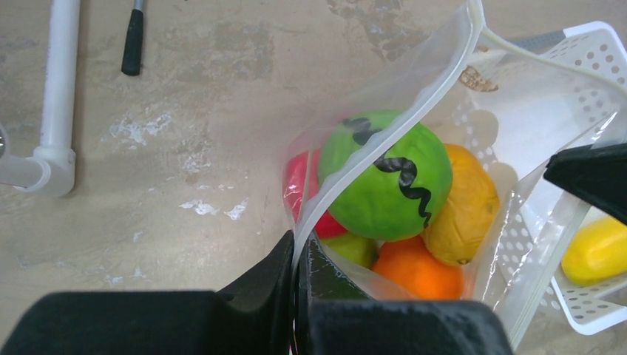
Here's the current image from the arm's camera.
Measure the surface at (189, 322) to the surface at (578, 35), straight line. Measure in centimetres. Say it as you would aloud. forty-nine centimetres
For this image, determine the depth of the surface at (98, 75). Measure in centimetres. Say it as you would aloud. thirty-six centimetres
Compute the depth of the surface at (154, 199) in camera coordinates. Measure in centimetres. Say it as you would aloud. thirty-five centimetres
depth of the surface at (309, 71)
Measure in centimetres. Say it as you would aloud. forty centimetres
